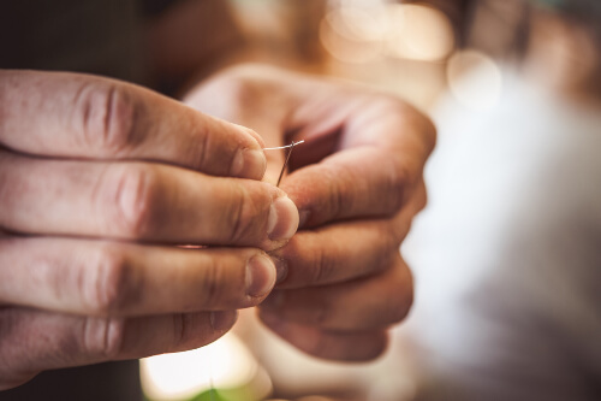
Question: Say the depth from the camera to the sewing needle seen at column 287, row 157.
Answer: Looks like 159 mm.

